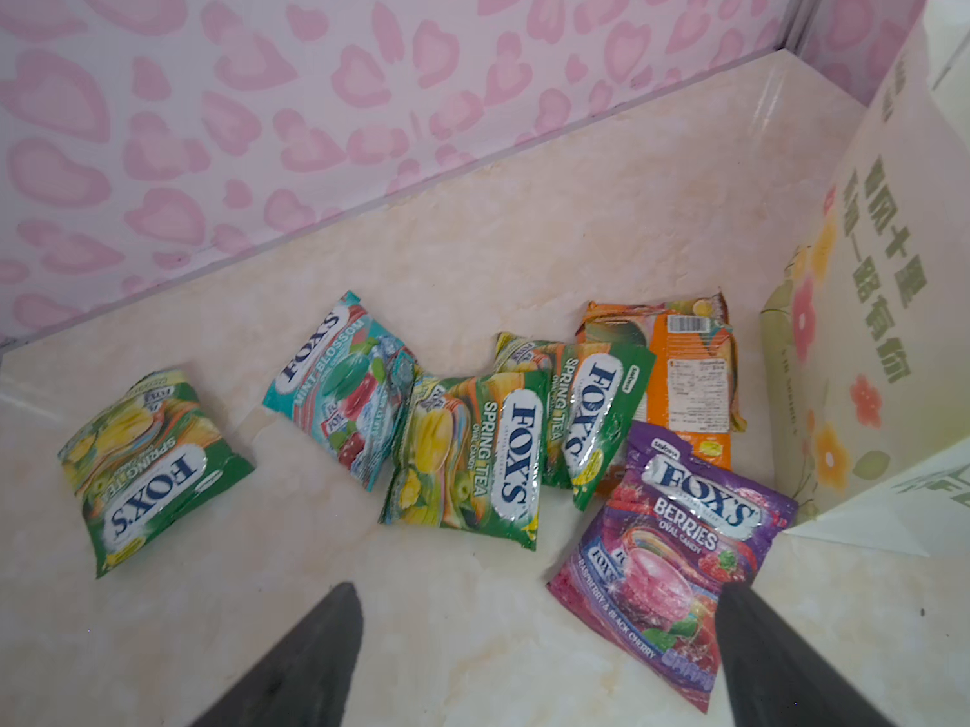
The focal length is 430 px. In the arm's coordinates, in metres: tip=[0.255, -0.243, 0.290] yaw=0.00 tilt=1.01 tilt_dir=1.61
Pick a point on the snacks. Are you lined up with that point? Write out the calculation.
Snacks: at (475, 455)
Spot straight below the gripper: (550, 631)
Gap right in the picture ≈ -0.057 m
Gap up in the picture ≈ 0.116 m
Picture right, in the arm's axes = (cos(yaw), sin(yaw)) = (cos(0.00), sin(0.00)) = (1.000, 0.000)
Picture up, in the arm's axes = (-sin(yaw), cos(yaw)) = (0.000, 1.000)
Move = gap right × picture right + gap up × picture up = -0.057 × (1.000, 0.000) + 0.116 × (0.000, 1.000) = (-0.057, 0.116) m
Target = tip + move = (0.255, -0.243) + (-0.057, 0.116) = (0.198, -0.127) m
Length of the move = √((-0.057)² + 0.116²) = 0.129 m
Lined up (within 0.02 m)? 0.129 ≥ 0.02, so no
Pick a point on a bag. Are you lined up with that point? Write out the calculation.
Bag: at (938, 375)
Spot straight below the gripper: (550, 631)
Gap right in the picture ≈ 0.179 m
Gap up in the picture ≈ 0.088 m
Picture right, in the arm's axes = (cos(yaw), sin(yaw)) = (cos(0.00), sin(0.00)) = (1.000, 0.000)
Picture up, in the arm's axes = (-sin(yaw), cos(yaw)) = (0.000, 1.000)
Move = gap right × picture right + gap up × picture up = 0.179 × (1.000, 0.000) + 0.088 × (0.000, 1.000) = (0.179, 0.088) m
Target = tip + move = (0.255, -0.243) + (0.179, 0.088) = (0.434, -0.155) m
Length of the move = √(0.179² + 0.088²) = 0.199 m
Lined up (within 0.02 m)? 0.199 ≥ 0.02, so no
